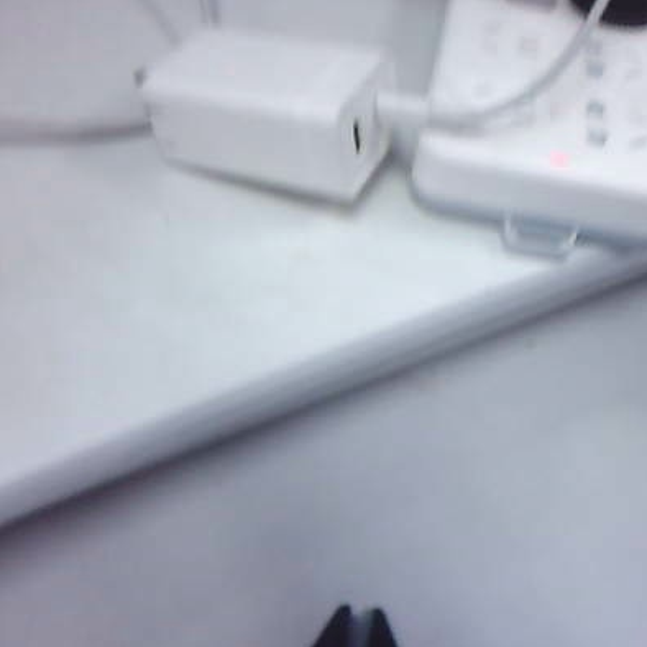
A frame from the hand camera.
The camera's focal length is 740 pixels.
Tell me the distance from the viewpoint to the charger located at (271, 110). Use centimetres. 21.5 centimetres
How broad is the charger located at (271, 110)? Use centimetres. 4.6 centimetres
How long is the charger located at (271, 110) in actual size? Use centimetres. 7.6 centimetres
